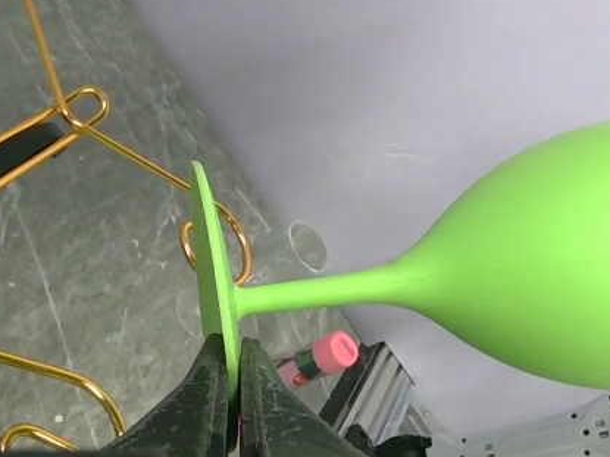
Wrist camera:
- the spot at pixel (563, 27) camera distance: 70.7 centimetres
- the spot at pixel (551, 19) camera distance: 71.0 centimetres
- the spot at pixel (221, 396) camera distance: 9.9 centimetres
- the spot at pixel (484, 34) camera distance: 74.0 centimetres
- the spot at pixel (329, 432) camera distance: 8.4 centimetres
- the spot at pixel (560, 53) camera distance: 71.8 centimetres
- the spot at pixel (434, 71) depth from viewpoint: 77.5 centimetres
